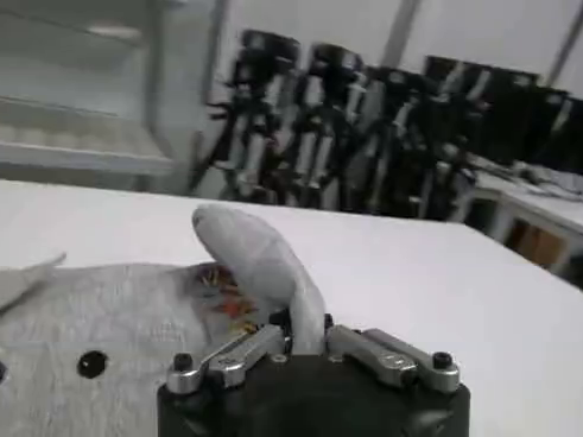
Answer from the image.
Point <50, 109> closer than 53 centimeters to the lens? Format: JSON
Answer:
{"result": false}
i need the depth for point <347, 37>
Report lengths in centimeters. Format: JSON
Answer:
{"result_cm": 166.3}
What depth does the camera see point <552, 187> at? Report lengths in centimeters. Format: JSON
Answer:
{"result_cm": 195.6}
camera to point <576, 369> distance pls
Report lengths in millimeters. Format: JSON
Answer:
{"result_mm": 402}
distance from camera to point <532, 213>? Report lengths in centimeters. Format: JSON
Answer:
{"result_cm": 131.8}
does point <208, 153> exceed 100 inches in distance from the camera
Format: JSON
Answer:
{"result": false}
